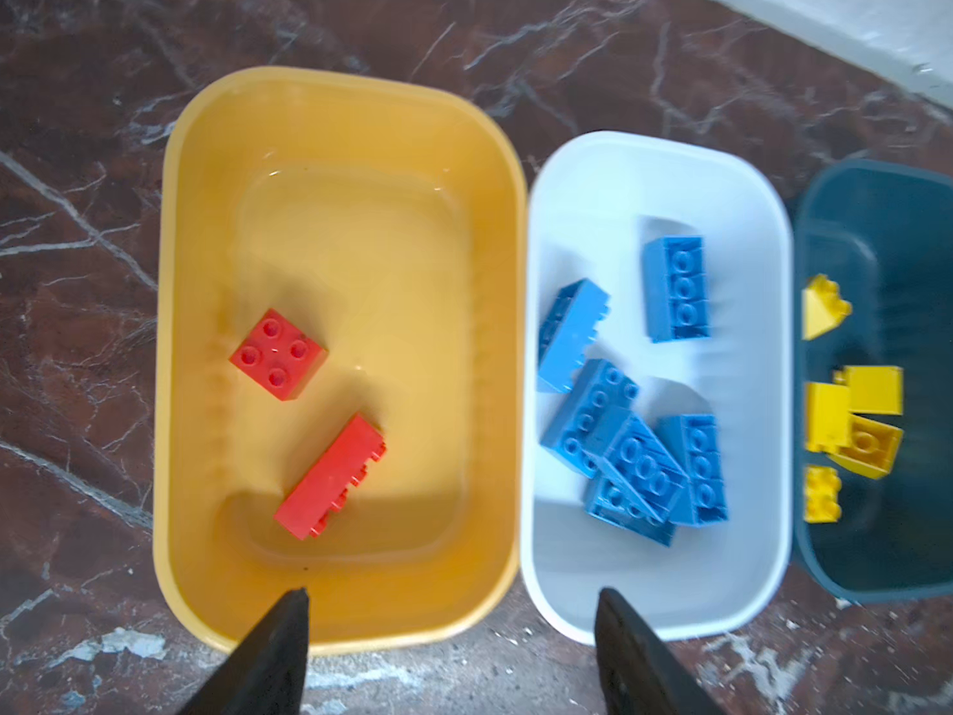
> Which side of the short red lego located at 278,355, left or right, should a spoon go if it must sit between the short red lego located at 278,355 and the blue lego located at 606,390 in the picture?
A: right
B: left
A
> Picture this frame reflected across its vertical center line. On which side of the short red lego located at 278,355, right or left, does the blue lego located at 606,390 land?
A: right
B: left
B
